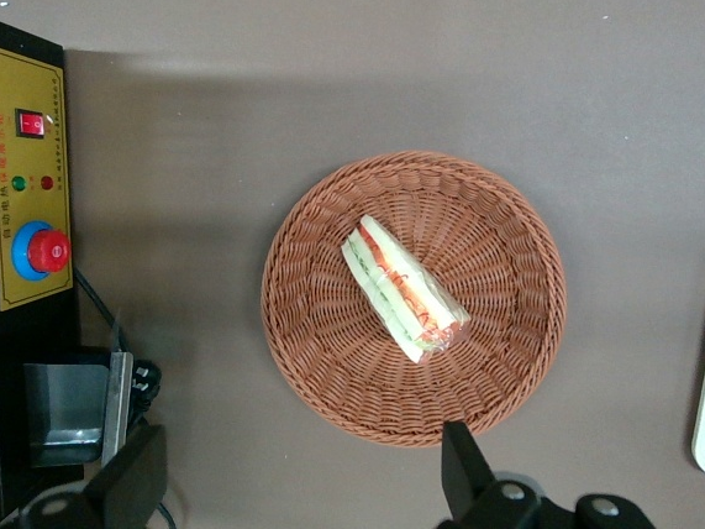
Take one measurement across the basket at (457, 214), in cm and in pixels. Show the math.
Actual size ≈ 29.2 cm
Edge pixels: (267, 334), (560, 261)
Apparent size = √((560 − 267)² + (334 − 261)²) = 302 px
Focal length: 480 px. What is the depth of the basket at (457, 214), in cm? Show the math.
Distance = focal length × actual size ÷ apparent size = 480 × 29.2 ÷ 302 = 46.4 cm
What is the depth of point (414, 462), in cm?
53.8
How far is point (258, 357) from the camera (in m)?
0.532
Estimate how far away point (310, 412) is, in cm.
53.7
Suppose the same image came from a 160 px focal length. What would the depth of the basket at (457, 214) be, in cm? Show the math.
Distance = focal length × actual size ÷ apparent size = 160 × 29.2 ÷ 302 = 15.5 cm
